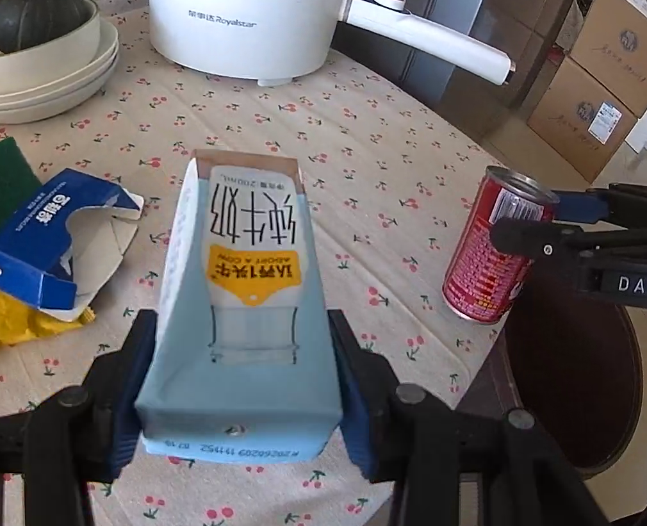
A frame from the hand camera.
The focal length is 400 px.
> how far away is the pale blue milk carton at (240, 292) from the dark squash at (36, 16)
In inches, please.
That's roughly 12.4 in.
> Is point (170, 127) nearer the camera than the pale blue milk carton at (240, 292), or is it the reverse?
The pale blue milk carton at (240, 292) sits closer.
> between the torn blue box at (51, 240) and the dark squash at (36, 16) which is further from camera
The dark squash is farther.
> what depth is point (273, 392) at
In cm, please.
Point (273, 392) sits about 8.3 cm away.
